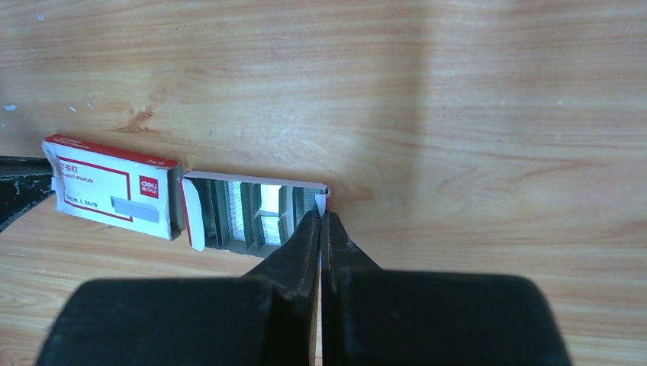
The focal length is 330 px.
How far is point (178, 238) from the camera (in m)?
0.17
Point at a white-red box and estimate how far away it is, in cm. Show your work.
Pixel: (115, 186)
Opposite edges: (53, 173), (181, 201)
Apparent span = sqrt((181 - 53)^2 + (201 - 173)^2) = 131 px
Actual span ≈ 6.7 cm
Depth = focal length * actual span / apparent span = 330 * 6.7 / 131 = 16.9 cm
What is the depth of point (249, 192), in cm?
14.8
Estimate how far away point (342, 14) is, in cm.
11.8
